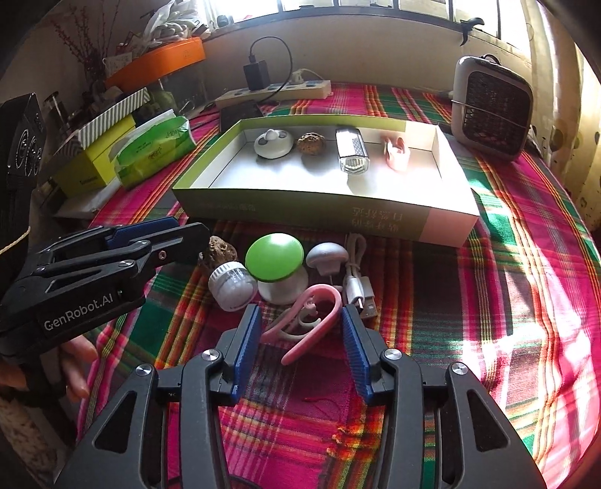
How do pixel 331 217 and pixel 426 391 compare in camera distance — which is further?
pixel 331 217

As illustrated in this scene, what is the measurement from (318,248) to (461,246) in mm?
110

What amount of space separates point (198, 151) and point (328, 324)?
309 millimetres

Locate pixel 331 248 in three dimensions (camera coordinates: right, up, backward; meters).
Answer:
(0.019, 0.002, -0.134)

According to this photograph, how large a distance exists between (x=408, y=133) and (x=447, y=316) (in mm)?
199

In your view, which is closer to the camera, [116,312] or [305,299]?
[116,312]

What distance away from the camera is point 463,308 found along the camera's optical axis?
119 millimetres

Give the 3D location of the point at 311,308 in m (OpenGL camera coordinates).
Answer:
(0.007, -0.030, -0.122)

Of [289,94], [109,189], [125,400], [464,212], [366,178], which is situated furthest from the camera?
[289,94]

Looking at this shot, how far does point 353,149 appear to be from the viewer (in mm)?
194

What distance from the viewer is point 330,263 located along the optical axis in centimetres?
13.3

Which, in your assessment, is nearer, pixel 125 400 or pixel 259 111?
pixel 125 400

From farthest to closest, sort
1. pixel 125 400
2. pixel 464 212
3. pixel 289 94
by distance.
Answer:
pixel 289 94
pixel 464 212
pixel 125 400

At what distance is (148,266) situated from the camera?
9.3cm

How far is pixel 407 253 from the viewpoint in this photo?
0.149m

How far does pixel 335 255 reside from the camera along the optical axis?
13.2cm

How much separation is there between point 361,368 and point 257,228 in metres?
0.134

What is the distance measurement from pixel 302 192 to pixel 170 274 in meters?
0.123

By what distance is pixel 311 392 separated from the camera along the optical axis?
107 millimetres

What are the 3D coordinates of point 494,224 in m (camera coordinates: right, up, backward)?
(0.173, 0.025, -0.149)

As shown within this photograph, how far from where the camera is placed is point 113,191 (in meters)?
0.299

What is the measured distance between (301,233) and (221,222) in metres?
0.072

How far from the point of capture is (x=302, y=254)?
0.412 ft
